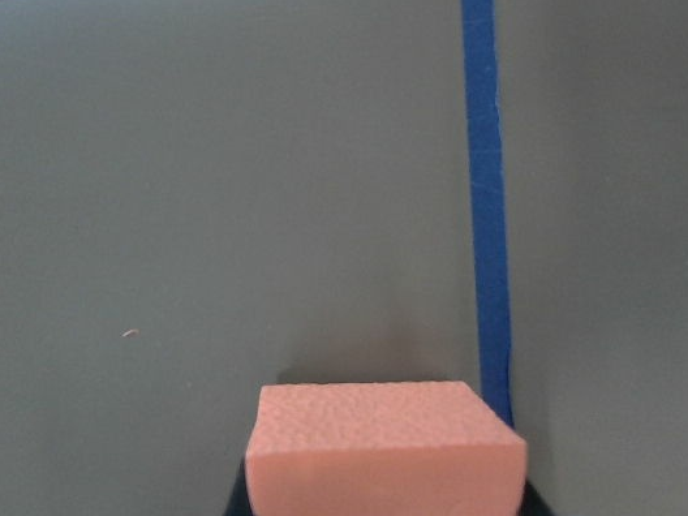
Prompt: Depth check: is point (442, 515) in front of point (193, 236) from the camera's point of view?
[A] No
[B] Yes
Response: B

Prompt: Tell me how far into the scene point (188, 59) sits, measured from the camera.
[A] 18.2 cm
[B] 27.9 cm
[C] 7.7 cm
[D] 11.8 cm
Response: A

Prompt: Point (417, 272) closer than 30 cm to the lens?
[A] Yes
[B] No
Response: A

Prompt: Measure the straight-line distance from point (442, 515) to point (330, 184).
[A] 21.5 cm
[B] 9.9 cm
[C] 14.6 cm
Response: B

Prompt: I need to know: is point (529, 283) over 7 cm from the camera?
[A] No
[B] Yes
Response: B

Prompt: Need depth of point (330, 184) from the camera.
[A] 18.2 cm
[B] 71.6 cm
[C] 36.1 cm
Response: A

